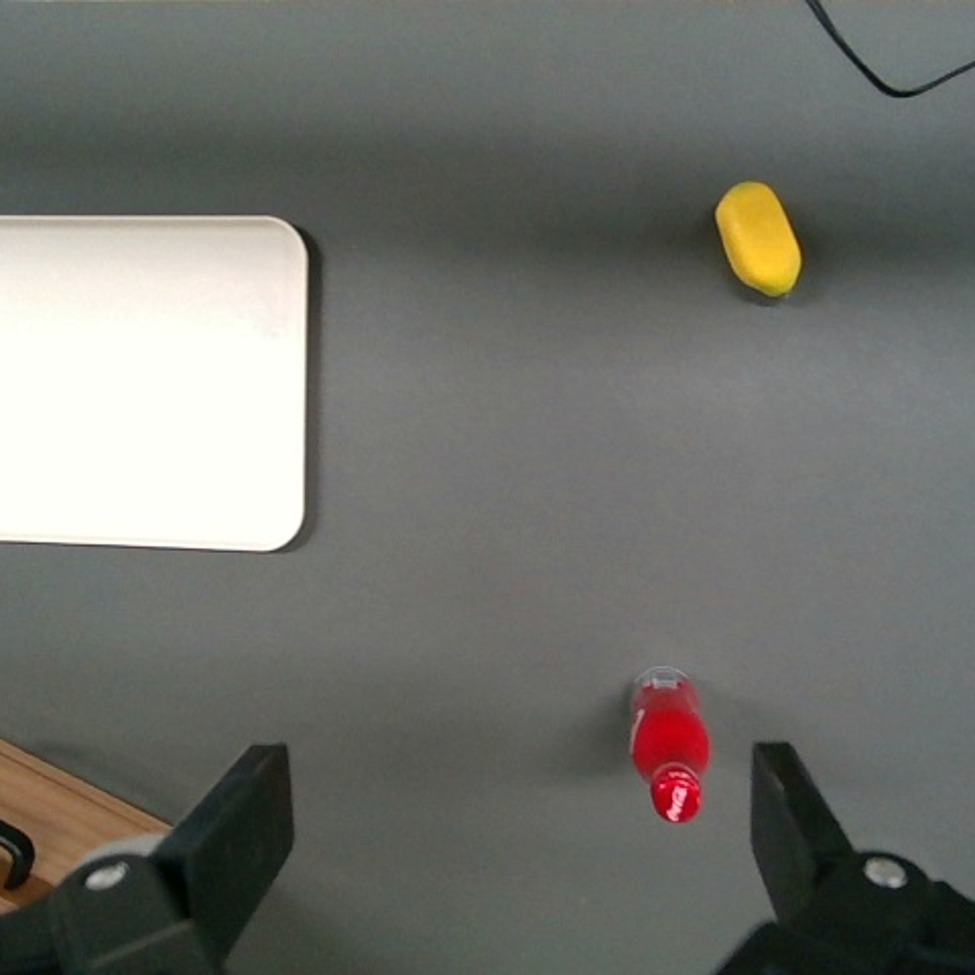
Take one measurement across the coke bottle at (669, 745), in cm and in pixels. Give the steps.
Real size ≈ 5.1 cm
Opposite edges: (630, 745), (709, 745)
Size in the image = 709 - 630 = 79 px
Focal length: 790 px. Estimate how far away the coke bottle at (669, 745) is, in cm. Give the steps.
Distance from the camera = focal length * real size / size in the image = 790 * 5.1 / 79 = 51.0 cm
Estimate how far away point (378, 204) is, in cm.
62.0
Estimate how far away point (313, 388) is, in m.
0.631
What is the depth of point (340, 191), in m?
0.622
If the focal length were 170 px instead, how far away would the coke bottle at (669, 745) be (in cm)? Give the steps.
Distance from the camera = focal length * real size / size in the image = 170 * 5.1 / 79 = 11.0 cm
